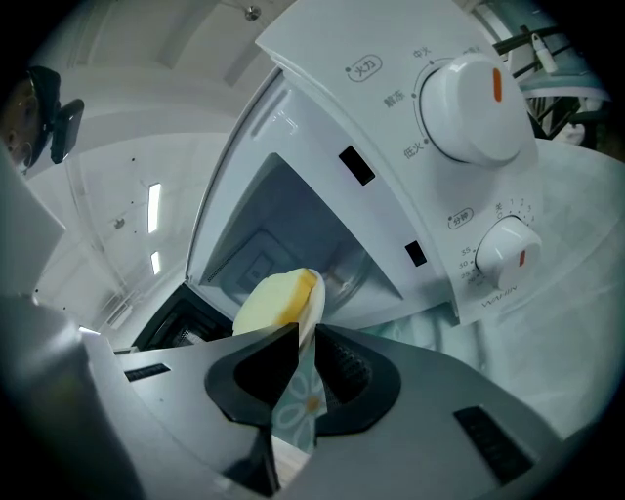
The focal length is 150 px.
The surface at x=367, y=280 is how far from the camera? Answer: About 18.9 centimeters
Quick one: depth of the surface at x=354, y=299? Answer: About 18.7 centimeters
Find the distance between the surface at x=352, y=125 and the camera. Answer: About 6.4 centimeters
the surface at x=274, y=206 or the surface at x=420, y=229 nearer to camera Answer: The surface at x=420, y=229
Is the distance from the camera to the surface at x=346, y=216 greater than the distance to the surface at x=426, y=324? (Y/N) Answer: N
